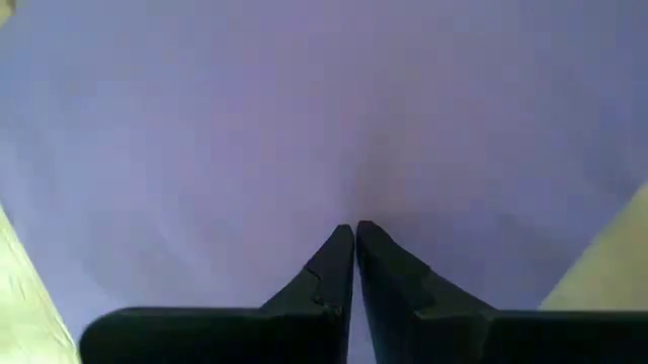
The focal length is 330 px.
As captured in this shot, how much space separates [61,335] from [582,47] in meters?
0.21

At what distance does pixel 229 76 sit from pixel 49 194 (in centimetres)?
10.1

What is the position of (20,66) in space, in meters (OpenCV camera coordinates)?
(-0.164, -0.064, 0.175)

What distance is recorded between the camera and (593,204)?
3.47 inches

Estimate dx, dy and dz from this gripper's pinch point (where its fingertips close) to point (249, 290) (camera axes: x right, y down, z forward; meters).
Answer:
(-0.036, 0.017, 0.001)

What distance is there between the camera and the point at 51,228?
0.14 metres

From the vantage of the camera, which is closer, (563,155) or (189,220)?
(563,155)

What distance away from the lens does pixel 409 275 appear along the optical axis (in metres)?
0.07

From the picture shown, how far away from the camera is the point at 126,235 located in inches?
5.13

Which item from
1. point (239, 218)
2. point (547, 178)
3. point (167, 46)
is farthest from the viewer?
point (167, 46)

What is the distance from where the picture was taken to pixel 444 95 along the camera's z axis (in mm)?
106

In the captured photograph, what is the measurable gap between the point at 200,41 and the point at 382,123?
9.0 cm

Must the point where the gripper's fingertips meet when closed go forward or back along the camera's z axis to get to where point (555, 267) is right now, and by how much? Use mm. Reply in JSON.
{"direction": "back", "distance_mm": 22}

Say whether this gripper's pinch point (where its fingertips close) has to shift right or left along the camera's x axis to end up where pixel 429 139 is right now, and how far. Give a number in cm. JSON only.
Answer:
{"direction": "right", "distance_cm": 2.3}

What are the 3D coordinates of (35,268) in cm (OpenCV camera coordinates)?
(-12.6, 3.6, 14.0)

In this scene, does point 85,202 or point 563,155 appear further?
point 85,202

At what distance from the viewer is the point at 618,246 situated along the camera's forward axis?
85 millimetres

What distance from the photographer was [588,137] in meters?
0.09

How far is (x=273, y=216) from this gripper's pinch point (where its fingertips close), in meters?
0.03

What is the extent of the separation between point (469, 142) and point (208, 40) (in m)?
0.12

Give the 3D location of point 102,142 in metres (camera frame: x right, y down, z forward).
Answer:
(-0.101, -0.019, 0.146)

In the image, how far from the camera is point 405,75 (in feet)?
0.37

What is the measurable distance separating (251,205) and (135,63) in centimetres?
9.5

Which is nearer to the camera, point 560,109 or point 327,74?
point 560,109

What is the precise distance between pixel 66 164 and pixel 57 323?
0.226 ft

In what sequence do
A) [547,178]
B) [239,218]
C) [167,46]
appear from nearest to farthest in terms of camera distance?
[547,178], [239,218], [167,46]

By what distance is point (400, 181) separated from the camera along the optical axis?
104 millimetres
